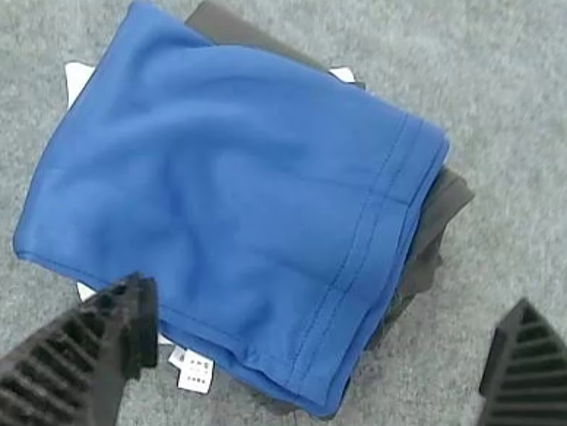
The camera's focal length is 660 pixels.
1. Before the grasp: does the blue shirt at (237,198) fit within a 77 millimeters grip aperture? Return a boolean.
false
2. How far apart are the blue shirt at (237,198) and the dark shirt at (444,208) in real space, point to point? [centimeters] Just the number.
10.1
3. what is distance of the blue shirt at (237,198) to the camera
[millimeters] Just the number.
285
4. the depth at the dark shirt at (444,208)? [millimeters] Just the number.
309
